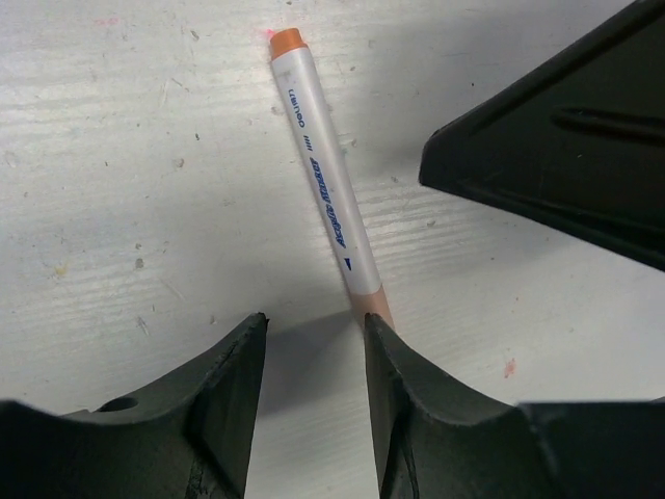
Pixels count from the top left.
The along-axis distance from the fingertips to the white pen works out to four centimetres.
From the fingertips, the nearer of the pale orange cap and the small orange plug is the pale orange cap.
